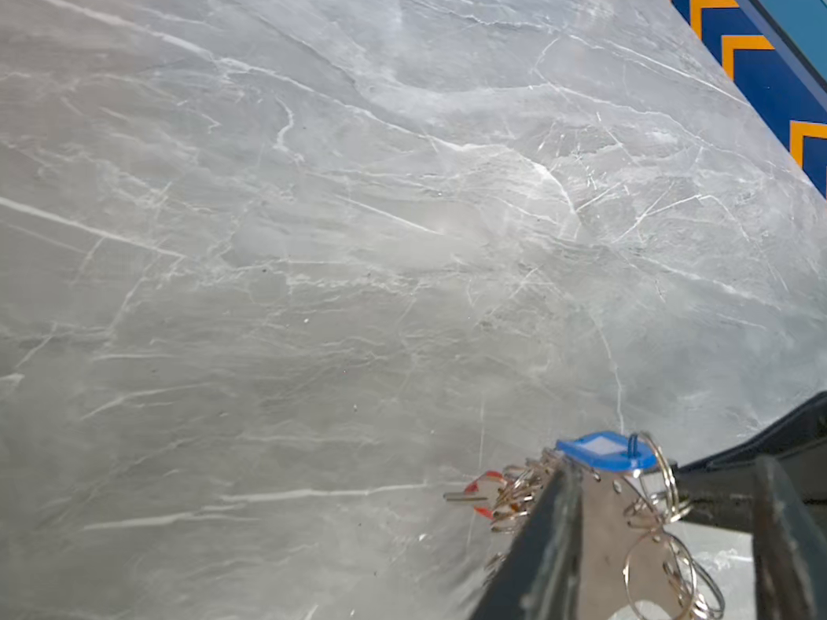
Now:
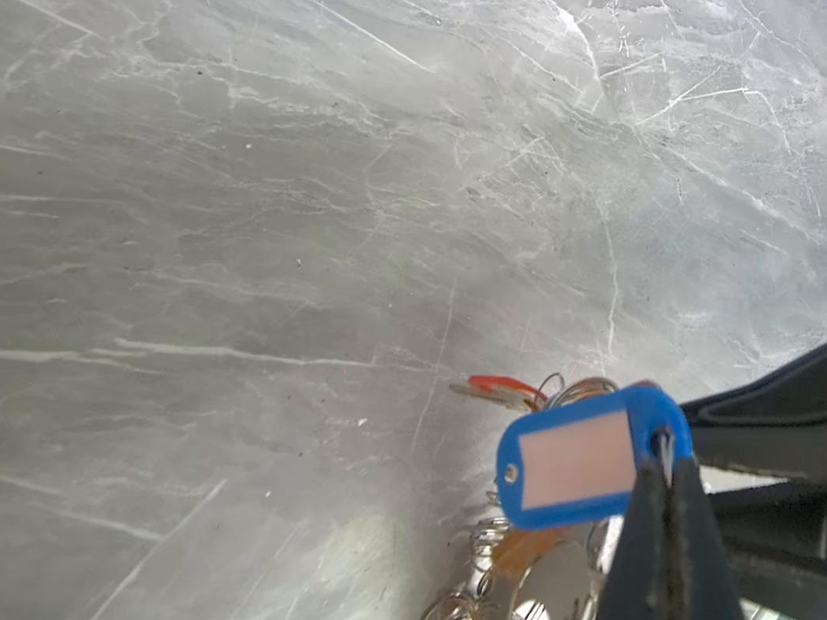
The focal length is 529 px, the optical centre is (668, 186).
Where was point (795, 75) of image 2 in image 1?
[740, 175]
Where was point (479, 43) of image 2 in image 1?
[474, 204]
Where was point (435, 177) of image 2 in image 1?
[455, 318]
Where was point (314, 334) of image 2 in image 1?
[374, 466]
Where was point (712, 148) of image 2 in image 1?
[680, 250]
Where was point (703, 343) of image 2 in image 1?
[705, 420]
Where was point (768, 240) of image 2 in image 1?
[745, 319]
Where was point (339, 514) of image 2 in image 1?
out of view
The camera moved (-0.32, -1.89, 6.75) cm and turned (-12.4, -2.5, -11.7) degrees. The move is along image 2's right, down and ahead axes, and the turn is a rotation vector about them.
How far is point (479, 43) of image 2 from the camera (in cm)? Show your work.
In image 1: (474, 204)
Lens distortion: small, but non-square pixels can throw off triangulation
Depth: about 31.7 cm
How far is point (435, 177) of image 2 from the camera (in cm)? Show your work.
In image 1: (455, 318)
Lens distortion: small, but non-square pixels can throw off triangulation
Depth: about 27.7 cm
